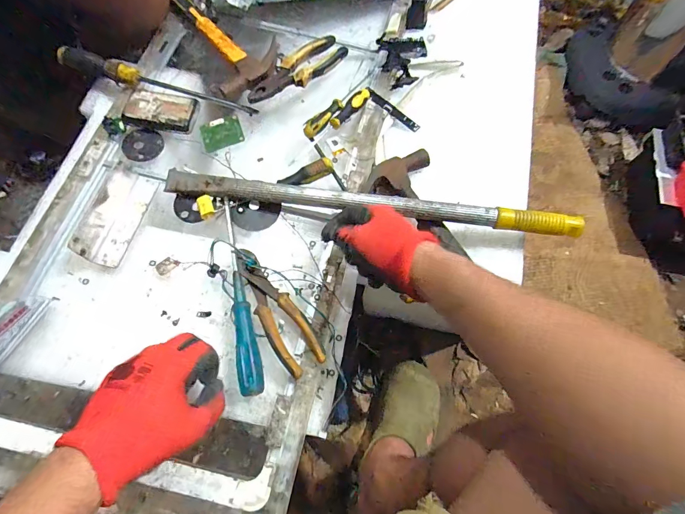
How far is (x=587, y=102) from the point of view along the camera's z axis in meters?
1.017

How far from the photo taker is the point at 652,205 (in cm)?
83.3

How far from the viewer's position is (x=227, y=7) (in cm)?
61.8

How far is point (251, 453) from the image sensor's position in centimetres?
39.8

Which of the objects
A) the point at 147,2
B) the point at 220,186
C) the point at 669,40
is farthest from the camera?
the point at 669,40

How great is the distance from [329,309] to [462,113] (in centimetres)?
38.7

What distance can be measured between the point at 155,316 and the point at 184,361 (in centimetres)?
13.9

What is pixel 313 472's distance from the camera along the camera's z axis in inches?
24.06

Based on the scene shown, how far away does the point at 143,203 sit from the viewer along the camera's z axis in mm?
493

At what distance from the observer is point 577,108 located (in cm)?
104.3

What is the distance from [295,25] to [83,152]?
0.410 meters

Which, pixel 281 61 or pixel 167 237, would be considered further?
pixel 281 61

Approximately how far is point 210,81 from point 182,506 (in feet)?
1.894

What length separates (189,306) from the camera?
448 millimetres

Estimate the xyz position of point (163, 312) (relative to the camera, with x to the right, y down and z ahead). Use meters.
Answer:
(-0.218, 0.067, 0.444)

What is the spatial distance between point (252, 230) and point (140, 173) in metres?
0.179

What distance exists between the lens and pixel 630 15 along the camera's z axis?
0.948 metres

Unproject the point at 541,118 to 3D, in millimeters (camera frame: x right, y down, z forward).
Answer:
(554, -386, 1013)

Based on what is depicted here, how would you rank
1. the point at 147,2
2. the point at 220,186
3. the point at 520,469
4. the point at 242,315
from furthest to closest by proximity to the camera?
1. the point at 147,2
2. the point at 220,186
3. the point at 242,315
4. the point at 520,469

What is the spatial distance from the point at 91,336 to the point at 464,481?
1.423 feet

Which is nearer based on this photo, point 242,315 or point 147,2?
point 242,315

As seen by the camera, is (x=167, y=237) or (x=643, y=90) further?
(x=643, y=90)

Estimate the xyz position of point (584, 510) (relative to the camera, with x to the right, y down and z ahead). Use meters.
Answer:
(0.162, 0.169, 0.247)
